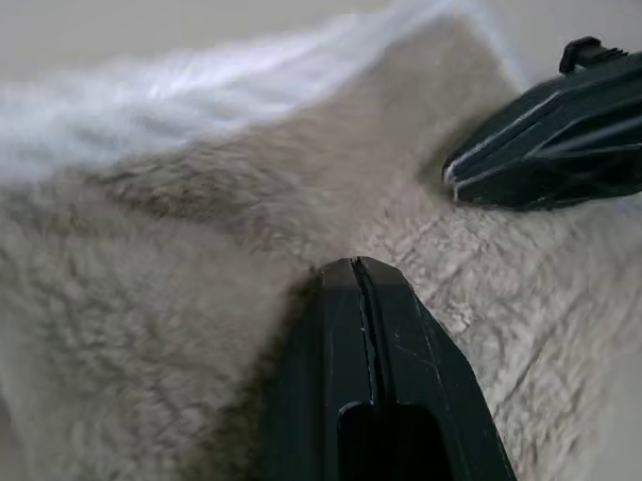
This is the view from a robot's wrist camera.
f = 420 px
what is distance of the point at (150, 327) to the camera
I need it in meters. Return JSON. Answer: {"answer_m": 0.070}
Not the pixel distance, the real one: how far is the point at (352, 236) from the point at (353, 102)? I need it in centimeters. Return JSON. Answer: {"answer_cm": 4.1}
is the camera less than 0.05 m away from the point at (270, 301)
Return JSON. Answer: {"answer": false}
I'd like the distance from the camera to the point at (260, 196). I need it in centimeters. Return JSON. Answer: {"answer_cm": 9.2}
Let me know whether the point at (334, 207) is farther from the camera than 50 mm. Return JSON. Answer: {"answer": true}
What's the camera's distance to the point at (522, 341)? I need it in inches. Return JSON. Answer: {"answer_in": 3.8}
